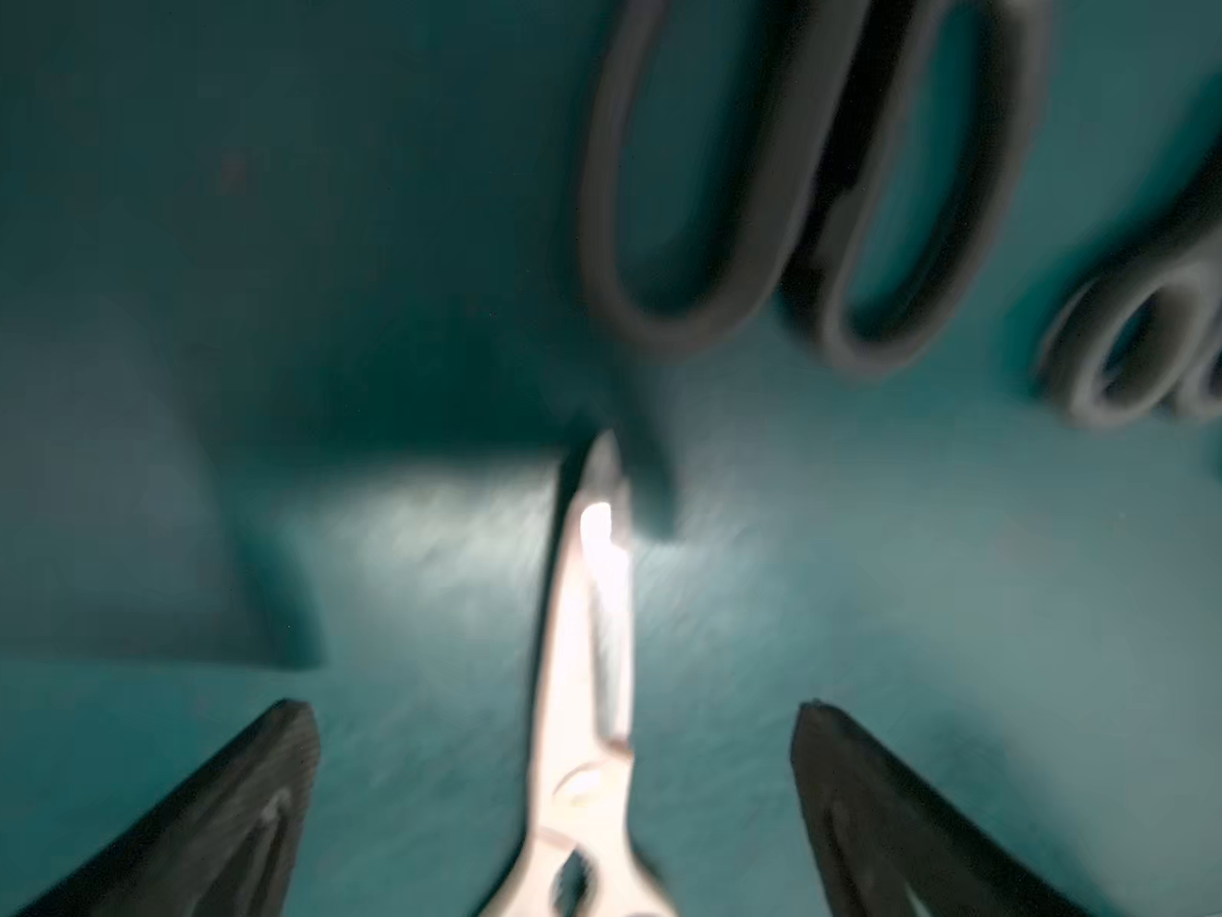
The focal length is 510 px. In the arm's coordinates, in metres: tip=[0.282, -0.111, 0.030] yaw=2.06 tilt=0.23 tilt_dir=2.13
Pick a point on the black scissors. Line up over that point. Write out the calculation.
Black scissors: at (861, 46)
Where the gripper would land: (535, 648)
Error right in the image ≈ 0.049 m
Error up in the image ≈ 0.102 m
Image right, in the arm's axes = (cos(yaw), sin(yaw)) = (cos(2.06), sin(2.06)) = (-0.470, 0.883)
Image up, in the arm's axes = (-sin(yaw), cos(yaw)) = (-0.883, -0.470)
Move = error right × image right + error up × image up = 0.049 × (-0.470, 0.883) + 0.102 × (-0.883, -0.470) = (-0.113, -0.005) m
Goal = tip + move = (0.282, -0.111) + (-0.113, -0.005) = (0.169, -0.116) m
Distance to move = √((-0.113)² + (-0.005)²) = 0.113 m
Lined up to begin with (within 0.02 m)? 0.113 ≥ 0.02, so no
